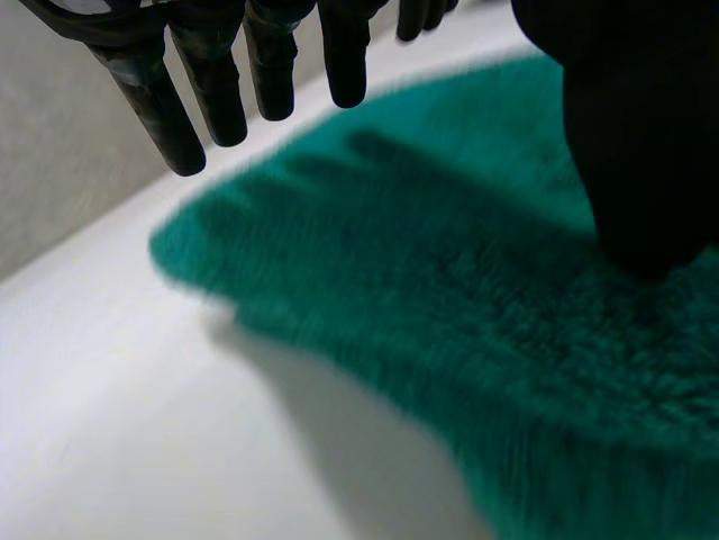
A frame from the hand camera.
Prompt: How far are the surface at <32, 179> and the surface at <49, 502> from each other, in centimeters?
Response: About 55.5 cm.

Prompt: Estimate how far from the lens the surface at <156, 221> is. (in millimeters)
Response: About 450 mm.

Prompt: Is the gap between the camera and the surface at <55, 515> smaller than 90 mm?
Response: No.

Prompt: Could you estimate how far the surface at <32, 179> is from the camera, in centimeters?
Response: About 58.3 cm.

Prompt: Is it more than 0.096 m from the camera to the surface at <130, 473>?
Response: Yes.

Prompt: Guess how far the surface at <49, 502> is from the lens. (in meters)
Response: About 0.179 m.

